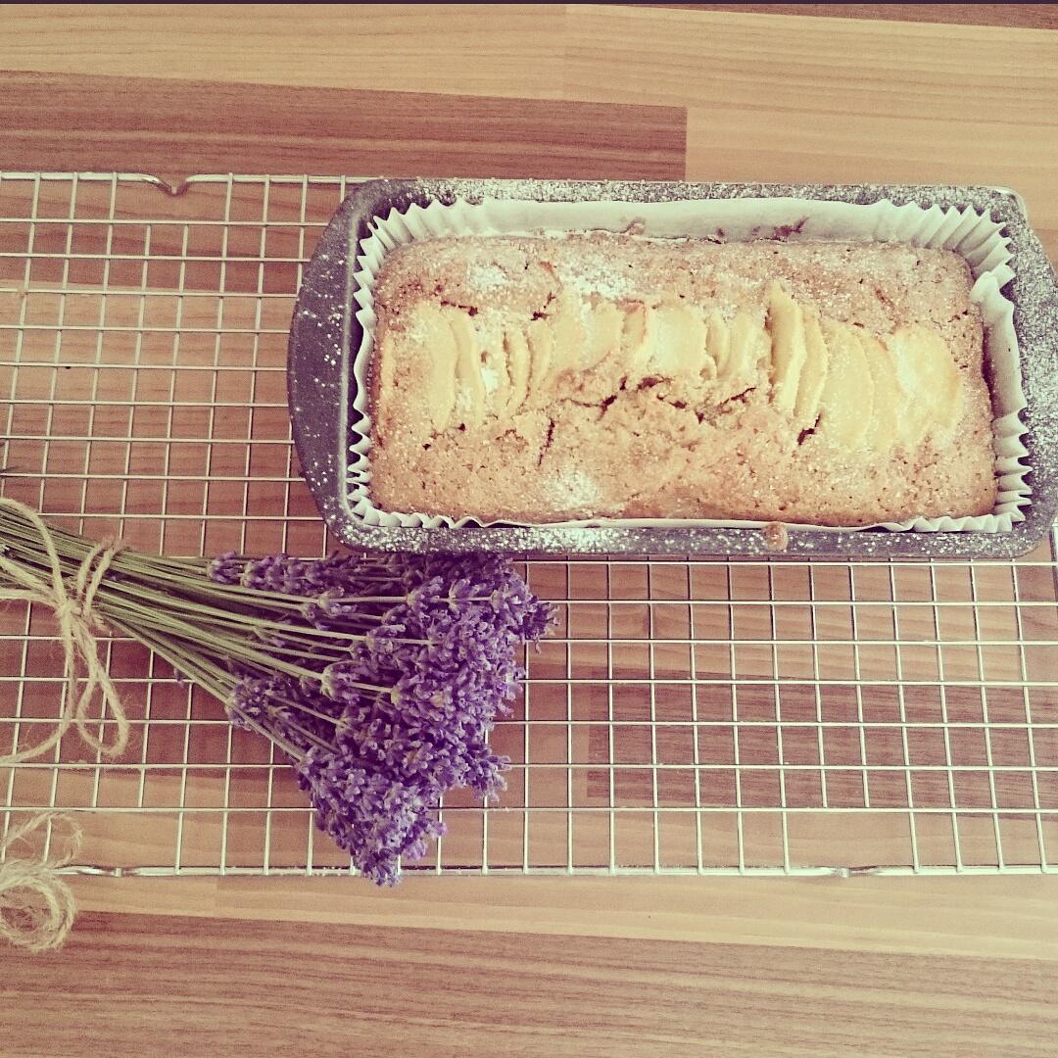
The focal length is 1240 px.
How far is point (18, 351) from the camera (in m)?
0.456
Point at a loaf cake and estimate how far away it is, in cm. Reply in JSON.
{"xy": [677, 381], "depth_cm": 40.8}
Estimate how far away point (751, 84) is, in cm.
48.3
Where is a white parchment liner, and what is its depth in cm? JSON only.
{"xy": [736, 224], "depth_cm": 42.4}
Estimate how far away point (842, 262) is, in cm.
42.2
